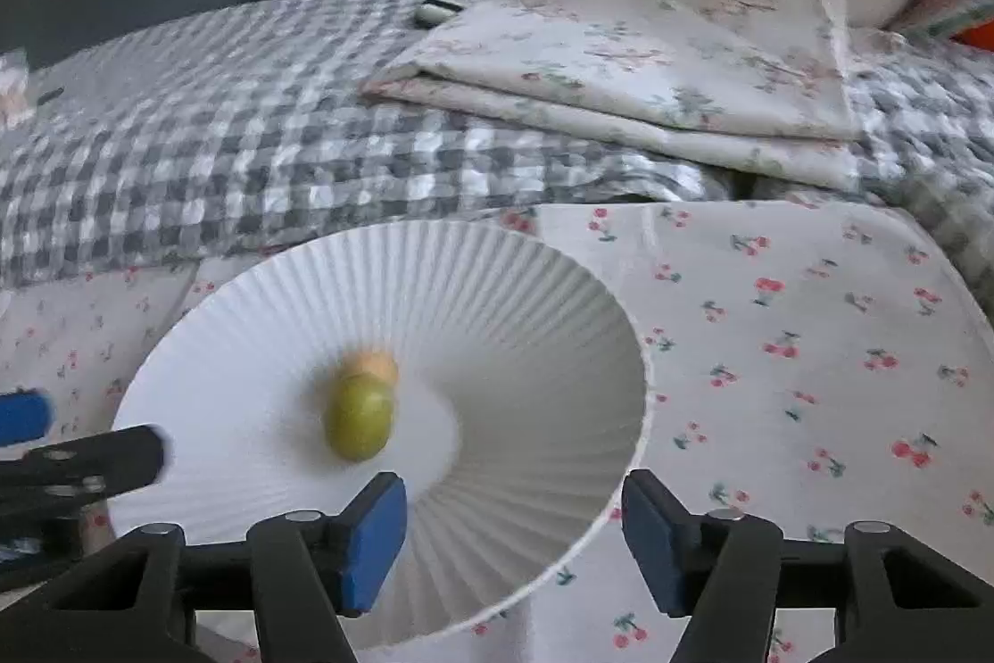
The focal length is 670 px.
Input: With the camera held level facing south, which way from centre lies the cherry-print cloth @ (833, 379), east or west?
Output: west
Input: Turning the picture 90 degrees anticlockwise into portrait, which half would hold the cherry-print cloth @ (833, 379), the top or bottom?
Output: top
